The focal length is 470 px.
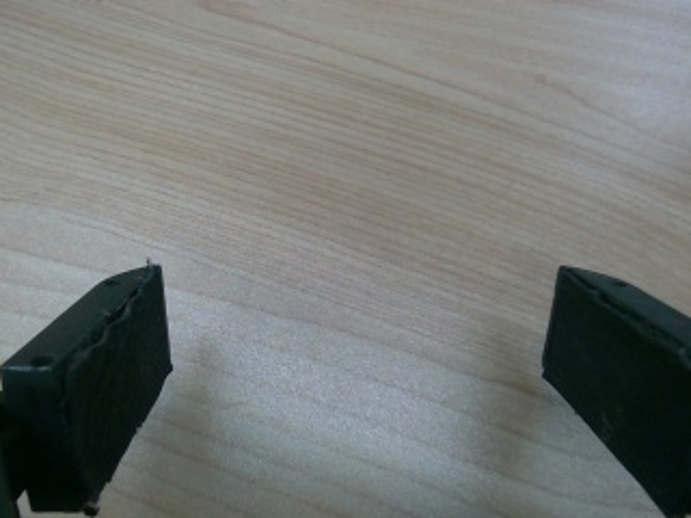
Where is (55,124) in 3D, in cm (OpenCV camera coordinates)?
(-8.7, -4.1, 13.5)

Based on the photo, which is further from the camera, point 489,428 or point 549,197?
point 549,197

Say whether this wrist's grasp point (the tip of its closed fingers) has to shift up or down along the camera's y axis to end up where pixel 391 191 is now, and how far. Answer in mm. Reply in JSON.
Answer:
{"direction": "up", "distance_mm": 25}

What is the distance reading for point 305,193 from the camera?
128 millimetres

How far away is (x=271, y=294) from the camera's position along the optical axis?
116mm

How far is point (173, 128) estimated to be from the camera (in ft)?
0.446

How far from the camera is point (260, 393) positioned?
10.6 cm

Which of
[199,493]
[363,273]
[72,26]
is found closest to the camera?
[199,493]

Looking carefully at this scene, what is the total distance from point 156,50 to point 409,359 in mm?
126

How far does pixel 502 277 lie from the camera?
0.397 feet

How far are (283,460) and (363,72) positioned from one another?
0.377 ft

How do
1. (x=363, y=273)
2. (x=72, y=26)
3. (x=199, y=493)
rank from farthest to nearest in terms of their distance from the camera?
(x=72, y=26)
(x=363, y=273)
(x=199, y=493)

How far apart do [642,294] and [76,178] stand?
0.447 feet

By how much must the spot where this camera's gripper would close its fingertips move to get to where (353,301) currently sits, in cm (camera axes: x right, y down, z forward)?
(0.0, 0.4, 0.3)

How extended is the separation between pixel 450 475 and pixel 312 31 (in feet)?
0.452

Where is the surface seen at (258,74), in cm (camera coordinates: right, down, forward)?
(-2.8, -5.8, 14.6)

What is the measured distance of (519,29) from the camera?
0.160 meters

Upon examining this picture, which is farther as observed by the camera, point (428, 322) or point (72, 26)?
point (72, 26)

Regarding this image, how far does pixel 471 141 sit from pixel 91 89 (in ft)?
0.385

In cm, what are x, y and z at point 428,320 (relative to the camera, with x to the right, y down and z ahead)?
(2.0, 1.5, 11.5)

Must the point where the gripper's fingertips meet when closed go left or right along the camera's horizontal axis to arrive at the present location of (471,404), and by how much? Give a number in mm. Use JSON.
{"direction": "right", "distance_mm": 26}

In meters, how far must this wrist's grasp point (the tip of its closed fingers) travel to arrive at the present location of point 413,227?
0.025

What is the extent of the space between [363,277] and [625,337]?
6.0 centimetres

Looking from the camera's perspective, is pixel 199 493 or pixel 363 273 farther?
pixel 363 273

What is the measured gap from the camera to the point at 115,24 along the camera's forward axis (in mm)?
154

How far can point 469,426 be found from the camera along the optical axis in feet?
0.346

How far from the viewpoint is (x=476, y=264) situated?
0.401 ft
